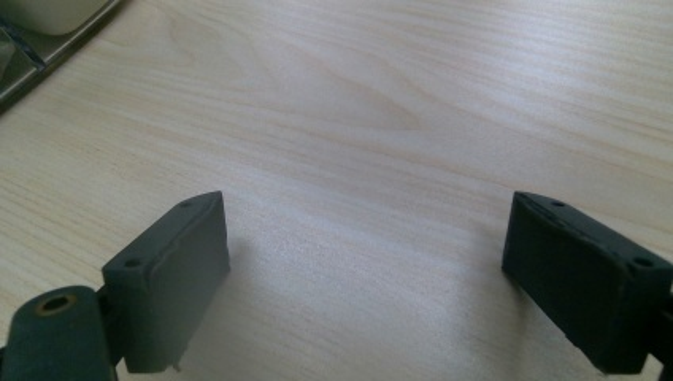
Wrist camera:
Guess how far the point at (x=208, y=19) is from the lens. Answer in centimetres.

The point at (x=208, y=19) sits about 19.3 centimetres away.

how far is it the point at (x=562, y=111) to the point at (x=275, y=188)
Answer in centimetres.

approx 12.8 centimetres

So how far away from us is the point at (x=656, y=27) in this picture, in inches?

Its depth is about 6.6 inches.

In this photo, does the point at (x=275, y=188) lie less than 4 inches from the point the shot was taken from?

no

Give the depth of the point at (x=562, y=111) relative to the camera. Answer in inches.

The point at (x=562, y=111) sits about 5.8 inches away.

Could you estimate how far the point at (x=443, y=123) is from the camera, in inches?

Depth: 5.9 inches.

